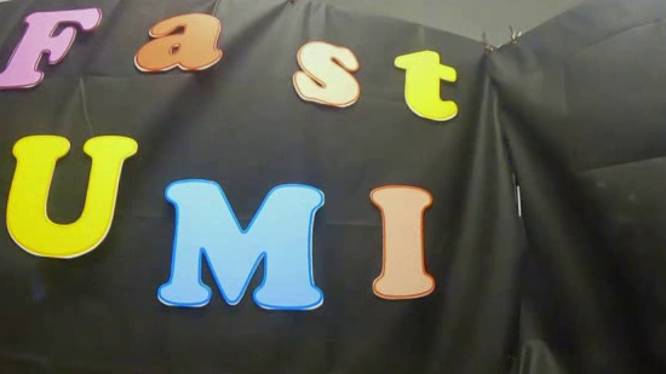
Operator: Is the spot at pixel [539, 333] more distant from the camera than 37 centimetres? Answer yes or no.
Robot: Yes
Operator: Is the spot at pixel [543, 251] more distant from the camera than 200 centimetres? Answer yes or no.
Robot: No
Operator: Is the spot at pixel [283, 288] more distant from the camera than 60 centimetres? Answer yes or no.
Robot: Yes
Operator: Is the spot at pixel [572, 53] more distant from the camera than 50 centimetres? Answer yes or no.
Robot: Yes
